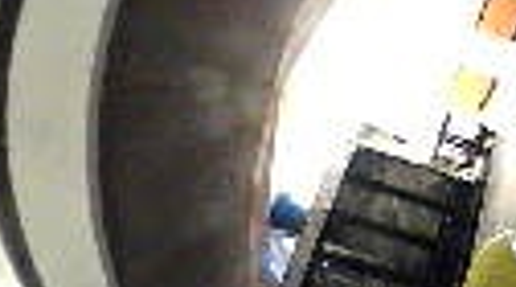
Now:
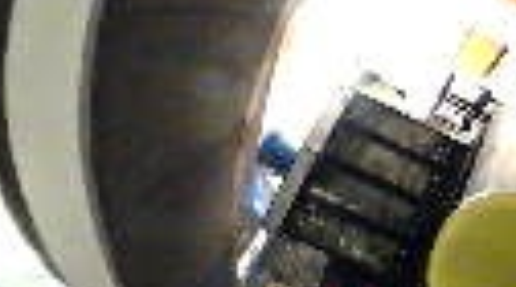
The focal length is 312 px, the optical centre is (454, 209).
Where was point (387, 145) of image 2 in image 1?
[394, 193]
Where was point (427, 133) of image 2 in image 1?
[432, 175]
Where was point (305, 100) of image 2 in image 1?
[307, 162]
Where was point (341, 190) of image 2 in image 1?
[355, 243]
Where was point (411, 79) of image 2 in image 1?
[409, 127]
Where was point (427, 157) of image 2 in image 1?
[436, 200]
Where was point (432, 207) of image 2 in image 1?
[447, 248]
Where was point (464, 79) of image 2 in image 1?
[460, 118]
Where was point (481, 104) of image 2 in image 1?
[480, 140]
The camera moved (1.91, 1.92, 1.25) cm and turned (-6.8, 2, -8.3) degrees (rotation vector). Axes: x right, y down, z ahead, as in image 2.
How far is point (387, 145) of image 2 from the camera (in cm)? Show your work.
In image 1: (394, 193)
Lens distortion: small
Corrected for the turn = (394, 193) rotated by (6.8, -2, 8.3) degrees = (387, 146)
Parallax in y = 146 − 145 = 1 px, too small to triangulate
Depth by eye ≈ 370.8 cm
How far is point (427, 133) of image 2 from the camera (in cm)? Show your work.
In image 1: (432, 175)
Lens distortion: small
Corrected for the turn = (432, 175) rotated by (6.8, -2, 8.3) degrees = (428, 133)
Parallax in x = 428 − 427 = 1 px, too small to triangulate
Depth by eye ≈ 382.2 cm
